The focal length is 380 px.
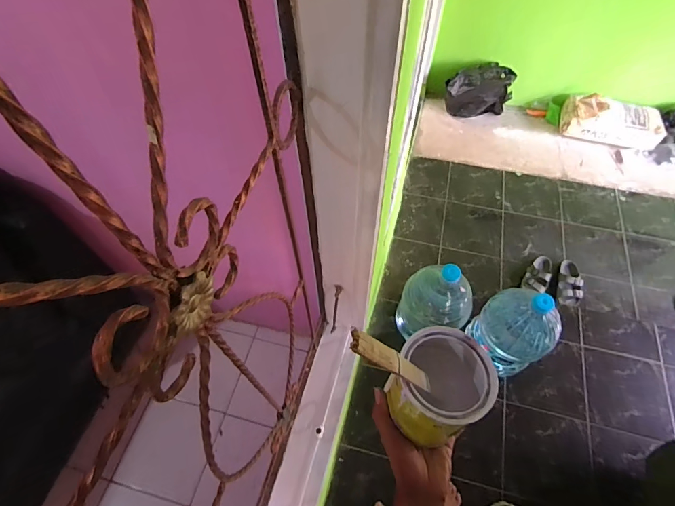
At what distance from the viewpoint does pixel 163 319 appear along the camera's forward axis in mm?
301

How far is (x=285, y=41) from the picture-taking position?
0.424 m

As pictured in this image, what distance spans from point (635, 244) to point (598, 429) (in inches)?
40.64

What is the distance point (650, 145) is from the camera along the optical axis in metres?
2.143

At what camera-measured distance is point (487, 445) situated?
140.2cm

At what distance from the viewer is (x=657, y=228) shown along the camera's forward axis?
1.952 m

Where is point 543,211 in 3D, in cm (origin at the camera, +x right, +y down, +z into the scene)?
(106.5, -21.7, 197.1)

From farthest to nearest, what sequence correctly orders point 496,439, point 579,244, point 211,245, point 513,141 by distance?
point 513,141 → point 579,244 → point 496,439 → point 211,245

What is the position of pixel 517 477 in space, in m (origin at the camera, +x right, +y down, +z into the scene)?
(0.620, 0.775, 1.309)

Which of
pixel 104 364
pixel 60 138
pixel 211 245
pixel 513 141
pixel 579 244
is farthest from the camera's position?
pixel 513 141

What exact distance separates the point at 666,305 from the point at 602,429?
0.740m

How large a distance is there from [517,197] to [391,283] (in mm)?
907

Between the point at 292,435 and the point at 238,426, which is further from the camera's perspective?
the point at 238,426

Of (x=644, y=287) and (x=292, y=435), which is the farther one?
(x=644, y=287)

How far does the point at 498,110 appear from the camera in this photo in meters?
2.346

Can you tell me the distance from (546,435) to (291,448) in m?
1.016

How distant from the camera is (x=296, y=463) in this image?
986 millimetres

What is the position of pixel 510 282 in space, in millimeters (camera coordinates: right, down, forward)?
(838, 143, 1845)

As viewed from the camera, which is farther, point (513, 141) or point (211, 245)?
point (513, 141)

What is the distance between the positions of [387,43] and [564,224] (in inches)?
75.78

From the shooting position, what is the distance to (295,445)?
3.292ft

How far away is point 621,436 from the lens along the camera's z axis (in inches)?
53.20

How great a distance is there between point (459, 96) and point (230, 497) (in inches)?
90.88
